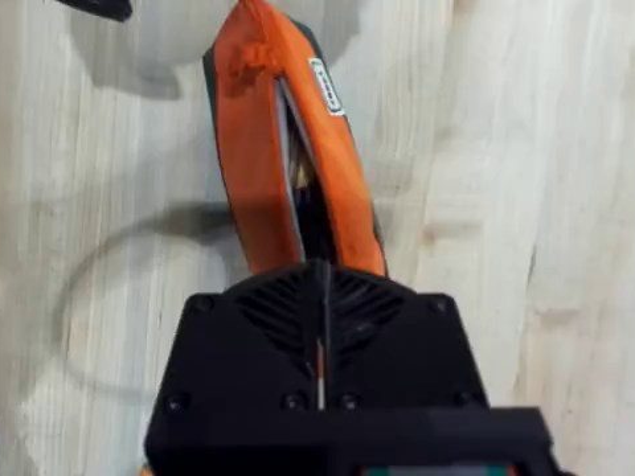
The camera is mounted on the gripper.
point (384,172) depth - 353 millimetres.
point (242,209) camera distance - 290 millimetres.
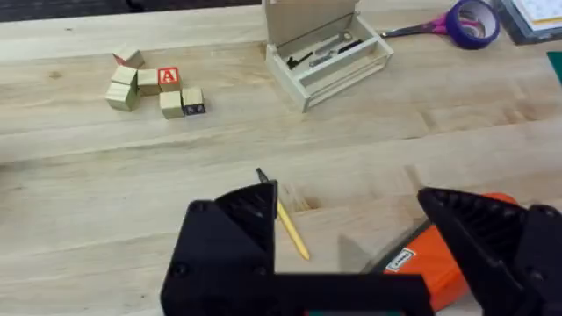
point (217,126) depth - 506 millimetres.
point (350,141) camera distance - 509 millimetres.
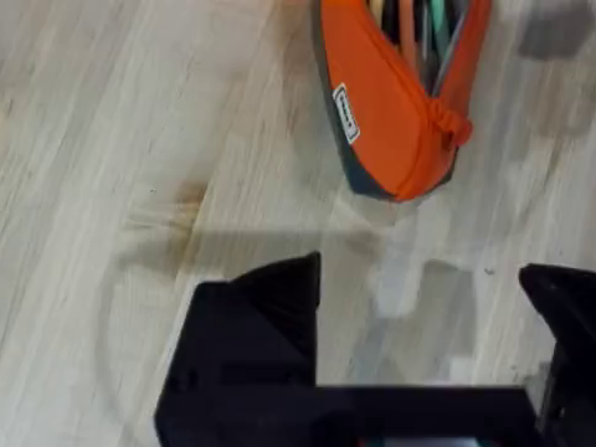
point (176,160) depth - 331 millimetres.
point (4,227) camera distance - 322 millimetres.
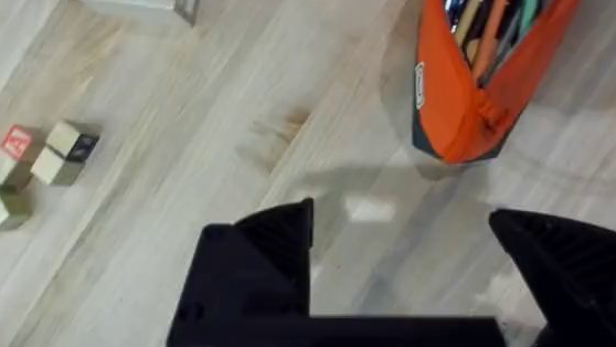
point (350,95) depth - 393 millimetres.
point (309,102) camera distance - 400 millimetres.
